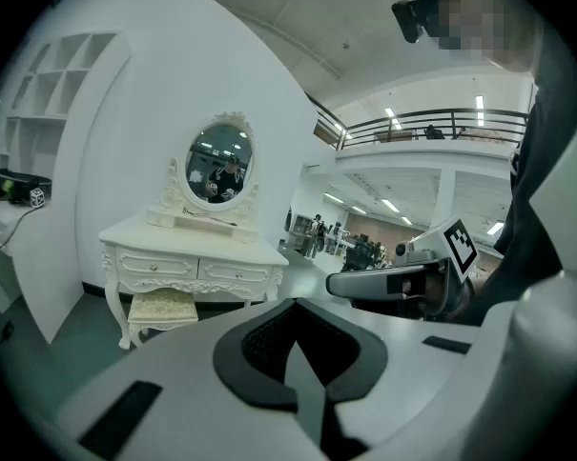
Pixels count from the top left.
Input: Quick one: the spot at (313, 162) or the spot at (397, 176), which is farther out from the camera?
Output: The spot at (313, 162) is further.
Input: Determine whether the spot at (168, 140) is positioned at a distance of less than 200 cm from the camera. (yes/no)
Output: Yes.
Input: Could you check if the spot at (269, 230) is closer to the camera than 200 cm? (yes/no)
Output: Yes.
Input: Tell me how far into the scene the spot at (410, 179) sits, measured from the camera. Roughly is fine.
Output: The spot at (410, 179) sits about 233 cm away.
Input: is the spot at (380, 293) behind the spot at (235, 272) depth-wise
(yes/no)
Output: No.
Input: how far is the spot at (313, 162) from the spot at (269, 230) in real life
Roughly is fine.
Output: approx 264 cm
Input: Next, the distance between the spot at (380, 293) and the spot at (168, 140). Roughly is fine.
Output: About 117 cm, straight-line.
